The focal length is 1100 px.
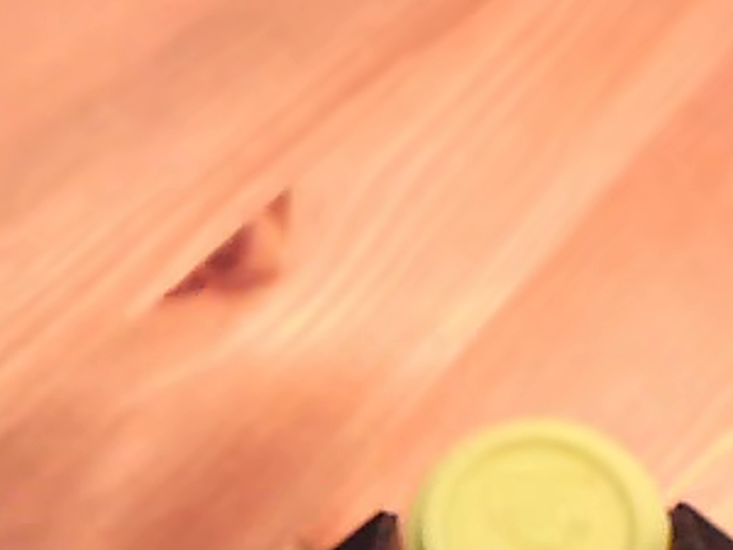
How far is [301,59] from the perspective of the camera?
0.23 metres

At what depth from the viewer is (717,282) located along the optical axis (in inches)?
7.18

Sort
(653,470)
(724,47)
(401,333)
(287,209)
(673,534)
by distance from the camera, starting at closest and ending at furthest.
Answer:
(673,534) → (653,470) → (401,333) → (287,209) → (724,47)

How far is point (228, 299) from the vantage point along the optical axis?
18.9 centimetres

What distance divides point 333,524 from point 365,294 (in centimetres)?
4.3

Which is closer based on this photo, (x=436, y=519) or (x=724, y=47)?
(x=436, y=519)

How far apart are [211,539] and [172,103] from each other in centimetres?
9.6

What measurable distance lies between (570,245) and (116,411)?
0.262 feet

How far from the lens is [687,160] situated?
202 mm

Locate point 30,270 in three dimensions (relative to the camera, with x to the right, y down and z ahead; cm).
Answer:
(-5.6, -0.1, 19.7)

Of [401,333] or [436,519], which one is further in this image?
[401,333]

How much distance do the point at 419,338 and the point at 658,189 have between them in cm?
5.5

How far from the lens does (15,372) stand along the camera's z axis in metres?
0.18

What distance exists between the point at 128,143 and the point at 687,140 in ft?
0.35

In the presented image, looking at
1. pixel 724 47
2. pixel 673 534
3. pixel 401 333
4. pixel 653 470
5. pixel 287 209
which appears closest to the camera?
pixel 673 534

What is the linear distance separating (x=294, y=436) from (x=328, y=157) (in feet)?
0.20

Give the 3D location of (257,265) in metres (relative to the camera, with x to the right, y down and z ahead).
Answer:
(-0.018, -0.002, 0.194)

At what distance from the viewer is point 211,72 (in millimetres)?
228

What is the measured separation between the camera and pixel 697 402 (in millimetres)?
167

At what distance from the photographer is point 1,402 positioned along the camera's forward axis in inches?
7.05

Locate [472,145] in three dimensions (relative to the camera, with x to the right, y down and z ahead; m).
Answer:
(0.020, -0.025, 0.209)

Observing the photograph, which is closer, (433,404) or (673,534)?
(673,534)

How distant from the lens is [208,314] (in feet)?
0.61
